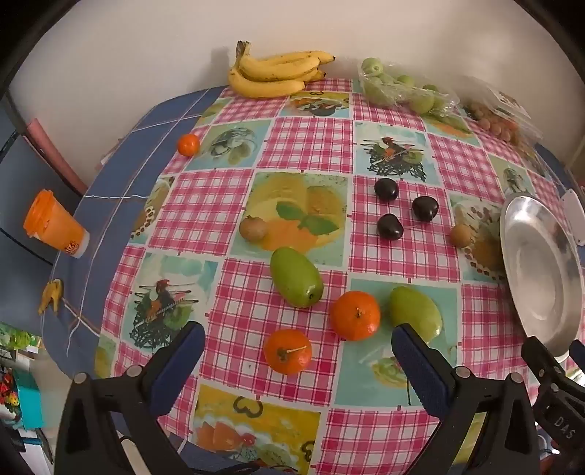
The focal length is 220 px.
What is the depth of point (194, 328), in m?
0.090
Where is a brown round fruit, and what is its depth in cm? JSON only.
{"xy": [252, 228], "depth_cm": 20.9}
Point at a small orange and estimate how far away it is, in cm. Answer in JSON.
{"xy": [354, 312], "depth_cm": 15.6}
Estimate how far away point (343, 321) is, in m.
0.157
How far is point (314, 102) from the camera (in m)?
0.330
